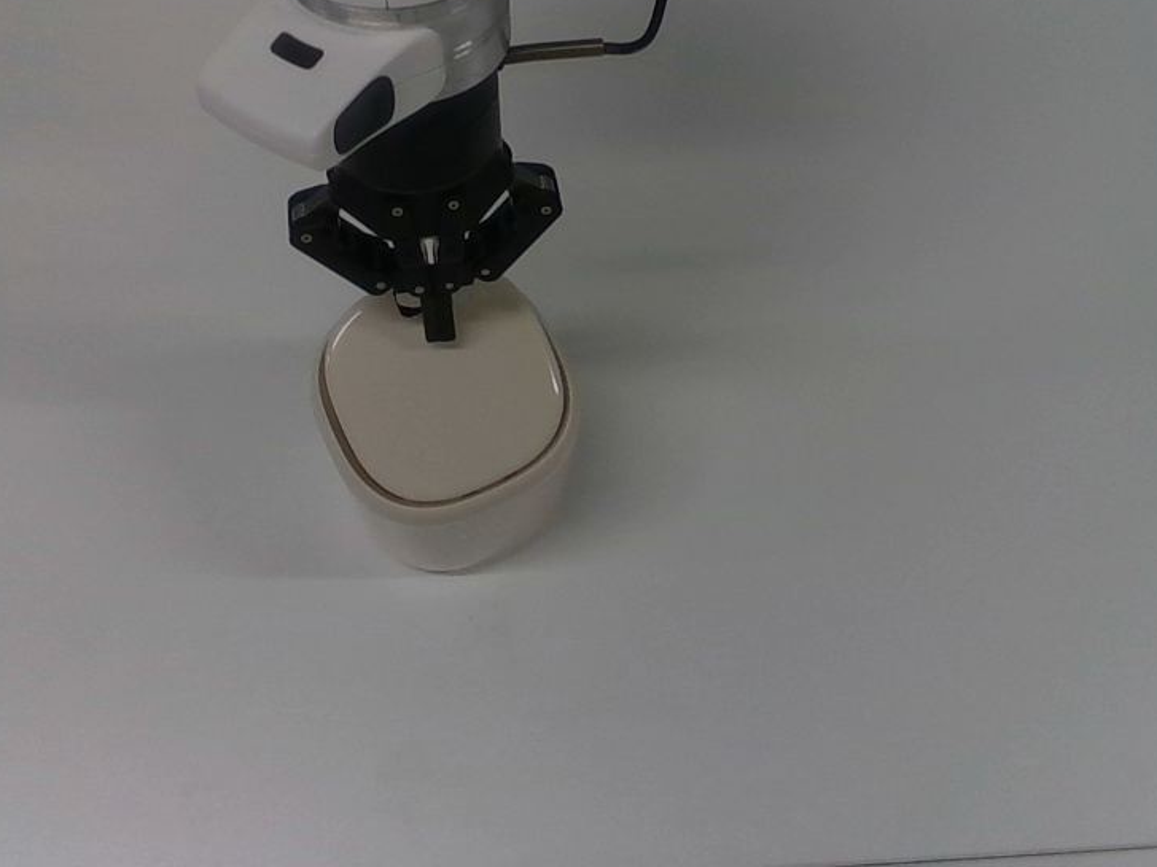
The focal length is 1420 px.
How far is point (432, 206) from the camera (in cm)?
64.4
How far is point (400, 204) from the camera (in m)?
0.631
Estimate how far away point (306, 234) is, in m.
0.643
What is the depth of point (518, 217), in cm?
65.6
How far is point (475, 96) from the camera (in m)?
0.580
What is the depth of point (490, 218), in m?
0.682
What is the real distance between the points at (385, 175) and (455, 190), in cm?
4.9
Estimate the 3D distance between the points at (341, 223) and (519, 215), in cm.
8.2
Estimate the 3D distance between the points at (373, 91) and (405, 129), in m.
0.049
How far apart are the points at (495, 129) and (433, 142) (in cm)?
3.8
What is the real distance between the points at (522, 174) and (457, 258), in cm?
5.0
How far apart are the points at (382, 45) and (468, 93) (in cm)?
6.3
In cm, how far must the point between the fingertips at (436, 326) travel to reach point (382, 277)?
5.9
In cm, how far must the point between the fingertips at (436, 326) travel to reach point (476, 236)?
6.0
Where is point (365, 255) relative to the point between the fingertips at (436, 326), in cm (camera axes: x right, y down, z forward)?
-3.1, -3.5, -3.8
